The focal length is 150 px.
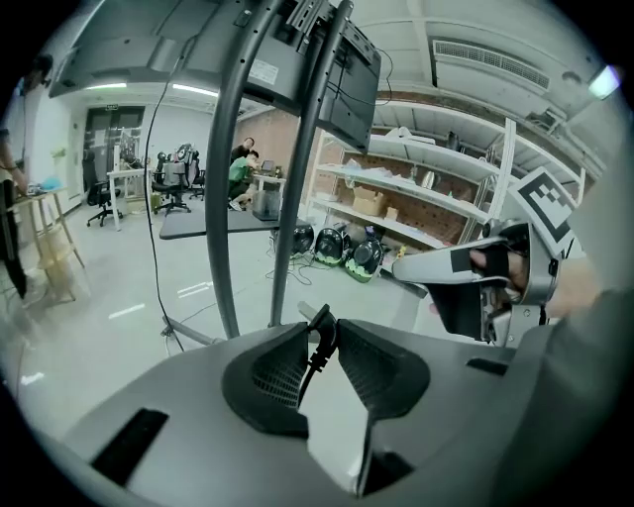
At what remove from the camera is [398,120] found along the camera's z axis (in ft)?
4.503

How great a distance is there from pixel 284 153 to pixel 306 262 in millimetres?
2608

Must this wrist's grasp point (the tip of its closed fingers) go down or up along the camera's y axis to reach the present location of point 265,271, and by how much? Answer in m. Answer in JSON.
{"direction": "down", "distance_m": 0.120}

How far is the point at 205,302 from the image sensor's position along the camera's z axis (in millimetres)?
793

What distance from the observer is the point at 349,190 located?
223.9 cm

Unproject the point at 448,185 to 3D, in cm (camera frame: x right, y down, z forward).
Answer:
(160.8, -83.1, 145.7)

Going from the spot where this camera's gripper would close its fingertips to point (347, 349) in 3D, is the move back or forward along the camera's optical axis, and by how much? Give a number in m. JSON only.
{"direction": "back", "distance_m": 0.020}

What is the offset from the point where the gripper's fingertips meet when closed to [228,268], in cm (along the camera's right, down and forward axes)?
(-24.9, -0.8, 25.0)

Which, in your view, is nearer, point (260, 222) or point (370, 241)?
point (260, 222)

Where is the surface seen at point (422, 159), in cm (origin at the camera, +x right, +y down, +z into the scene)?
(122.7, -110.2, 142.9)

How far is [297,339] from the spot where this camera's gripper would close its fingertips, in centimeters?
3.3

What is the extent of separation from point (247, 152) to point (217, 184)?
2951 mm

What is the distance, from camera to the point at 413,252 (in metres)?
1.807

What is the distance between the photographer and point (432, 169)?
1.507m

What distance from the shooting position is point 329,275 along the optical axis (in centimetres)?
143.6

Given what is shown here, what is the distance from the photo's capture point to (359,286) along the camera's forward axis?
138.0 cm

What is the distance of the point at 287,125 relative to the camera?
2636mm

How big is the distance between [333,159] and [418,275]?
259.3cm

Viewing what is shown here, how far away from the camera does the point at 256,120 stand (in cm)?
309.0

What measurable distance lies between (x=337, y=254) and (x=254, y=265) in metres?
0.803

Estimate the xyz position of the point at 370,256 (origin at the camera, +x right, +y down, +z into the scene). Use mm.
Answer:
(478, 49, 1365)

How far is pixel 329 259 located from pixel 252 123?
4.441 meters

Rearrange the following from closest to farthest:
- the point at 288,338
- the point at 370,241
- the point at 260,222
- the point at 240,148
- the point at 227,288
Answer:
the point at 288,338
the point at 227,288
the point at 260,222
the point at 370,241
the point at 240,148

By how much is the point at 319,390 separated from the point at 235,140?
5.786 metres

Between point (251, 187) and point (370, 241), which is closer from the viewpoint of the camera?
point (370, 241)

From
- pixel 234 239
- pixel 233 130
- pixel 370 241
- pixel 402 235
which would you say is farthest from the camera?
pixel 402 235
